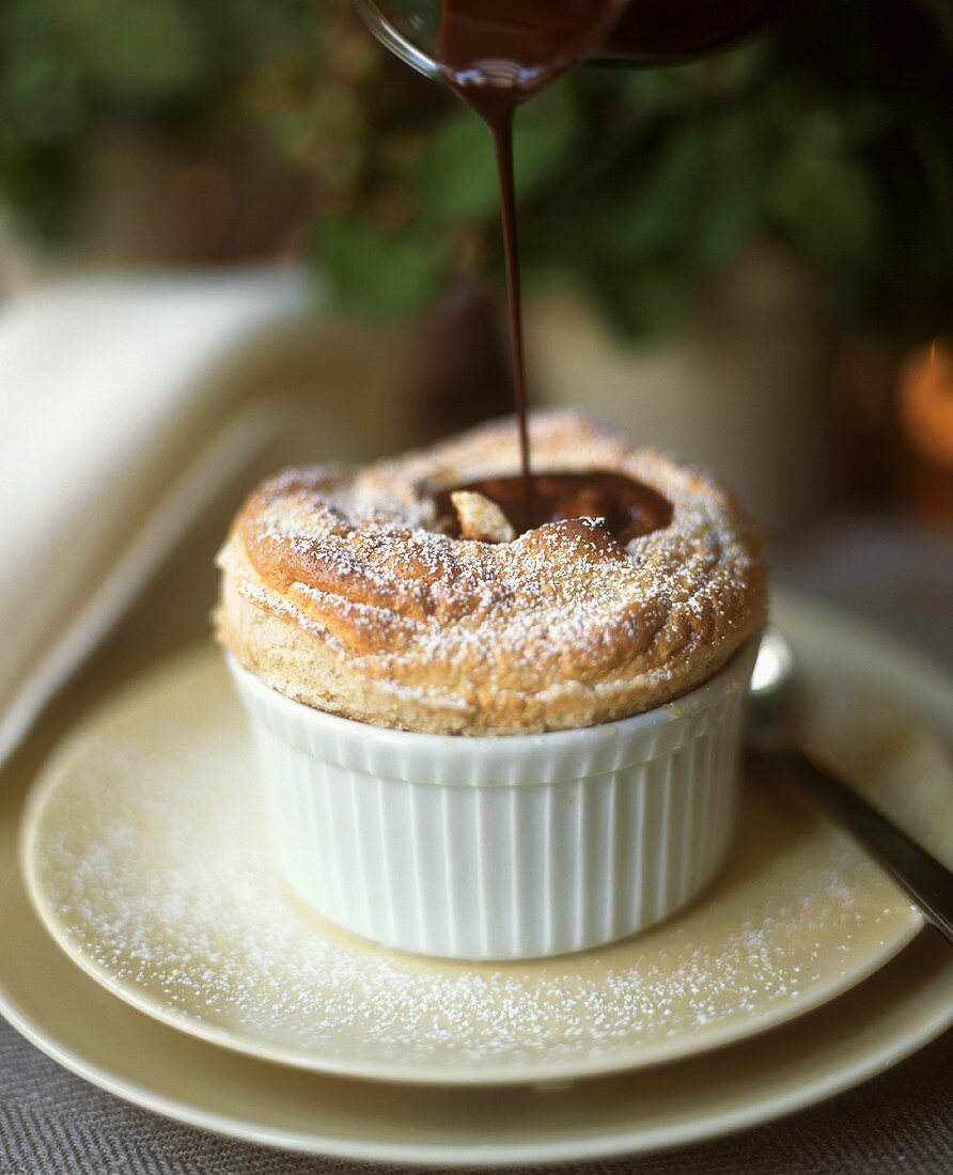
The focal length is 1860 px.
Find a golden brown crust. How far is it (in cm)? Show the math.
Pixel: (484, 601)
Edge pixels: (221, 597), (762, 588)
Span in the image = √((762 − 221)² + (597 − 588)²) = 541 px
Real span ≈ 9.3 cm
Distance from the camera = focal length × real span / span in the image = 1860 × 9.3 / 541 = 32.0 cm
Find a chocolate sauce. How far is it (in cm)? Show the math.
Pixel: (569, 502)
Edge pixels: (436, 500), (671, 504)
Span in the image = √((671 − 436)² + (504 − 500)²) = 235 px
Real span ≈ 4.4 cm
Distance from the camera = focal length × real span / span in the image = 1860 × 4.4 / 235 = 34.8 cm
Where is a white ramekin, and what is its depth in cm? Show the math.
Pixel: (501, 823)
Edge pixels: (271, 826), (733, 815)
Span in the image = √((733 − 271)² + (826 − 815)²) = 462 px
Real span ≈ 8.0 cm
Distance from the camera = focal length × real span / span in the image = 1860 × 8.0 / 462 = 32.2 cm
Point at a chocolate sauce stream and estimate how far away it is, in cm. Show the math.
Pixel: (513, 294)
Edge pixels: (502, 114), (530, 516)
Span in the image = √((530 − 502)² + (516 − 114)²) = 403 px
Real span ≈ 7.2 cm
Distance from the camera = focal length × real span / span in the image = 1860 × 7.2 / 403 = 33.2 cm
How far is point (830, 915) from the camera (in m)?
0.324
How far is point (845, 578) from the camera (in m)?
0.514
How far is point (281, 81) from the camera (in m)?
0.500
